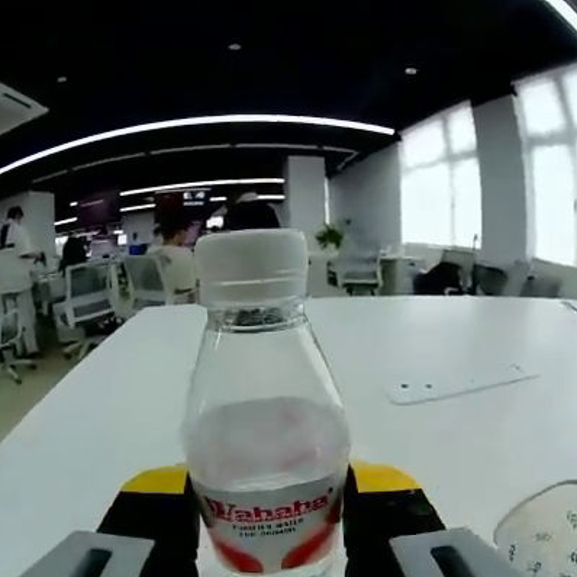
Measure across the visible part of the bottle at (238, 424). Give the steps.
True size ~ 4.7 cm
Endpoints: (182, 432), (342, 411)
Size in pixels = sqrt((342 - 182)**2 + (432 - 411)**2) = 161 px
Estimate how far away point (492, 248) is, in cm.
233.6
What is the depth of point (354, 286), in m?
3.121
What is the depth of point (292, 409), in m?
0.080
